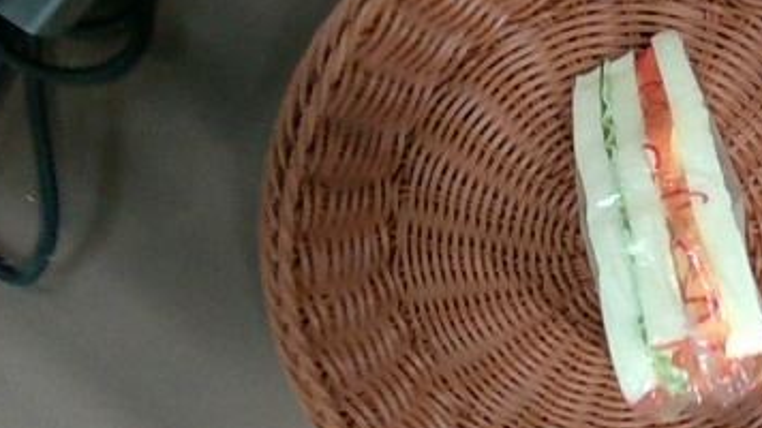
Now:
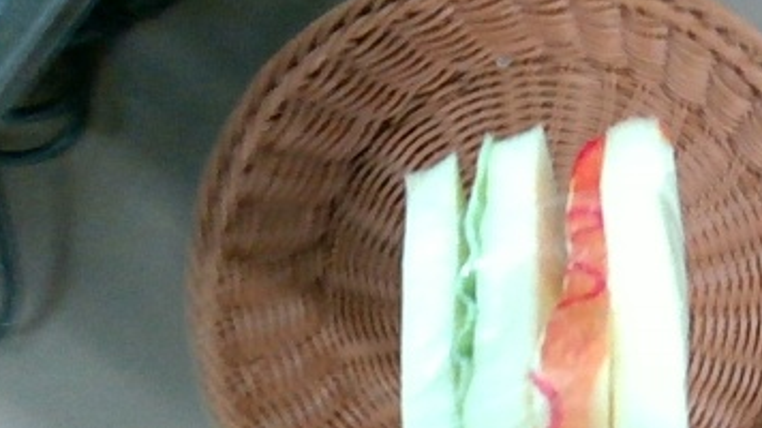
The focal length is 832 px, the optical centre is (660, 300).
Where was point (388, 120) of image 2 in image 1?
[477, 46]
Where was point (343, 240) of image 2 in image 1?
[421, 173]
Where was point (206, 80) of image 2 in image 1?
[279, 2]
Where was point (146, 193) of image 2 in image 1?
[206, 122]
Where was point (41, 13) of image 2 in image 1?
out of view
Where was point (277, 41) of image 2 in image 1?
out of view
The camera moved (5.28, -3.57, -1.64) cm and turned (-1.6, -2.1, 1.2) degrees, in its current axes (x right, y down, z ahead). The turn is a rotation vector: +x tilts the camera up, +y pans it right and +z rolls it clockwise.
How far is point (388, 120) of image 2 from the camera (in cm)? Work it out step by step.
Match in image 1: (477, 46)
Lens distortion: small
With the camera's turn undone = (477, 46) rotated by (1.6, 2.1, -1.2) degrees = (502, 26)
Parallax in x = 502 - 388 = 114 px
Pixels from centre = 502 - 660 = -158 px
Depth = (focal length · move right - pixels from centre · move ahead) / parallax = (832 · 5.28 - (-158) · (-1.64)) / 114 = (4392.96 - 259.12) / 114 = 4133.84 / 114 = 36.3 cm
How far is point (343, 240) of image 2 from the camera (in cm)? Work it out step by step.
Match in image 1: (421, 173)
Lens distortion: small
With the camera's turn undone = (421, 173) rotated by (1.6, 2.1, -1.2) degrees = (450, 155)
Parallax in x = 450 - 343 = 107 px
Pixels from centre = 450 - 660 = -210 px
Depth = (focal length · move right - pixels from centre · move ahead) / parallax = (832 · 5.28 - (-210) · (-1.64)) / 107 = (4392.96 - 344.4) / 107 = 4048.56 / 107 = 37.8 cm
